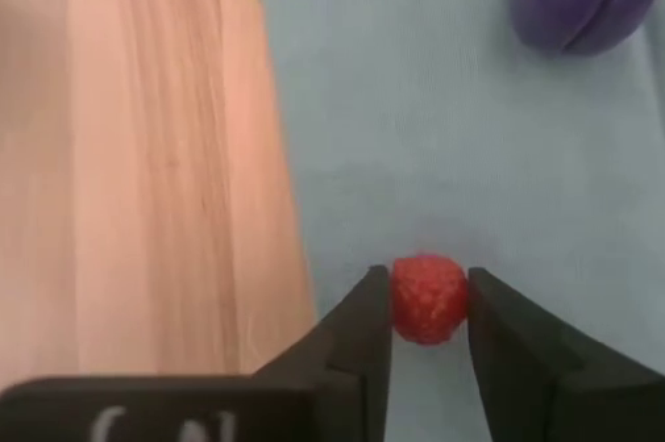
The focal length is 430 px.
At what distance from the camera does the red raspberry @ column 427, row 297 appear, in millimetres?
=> 98 mm
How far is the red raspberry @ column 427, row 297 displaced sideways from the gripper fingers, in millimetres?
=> left: 3 mm
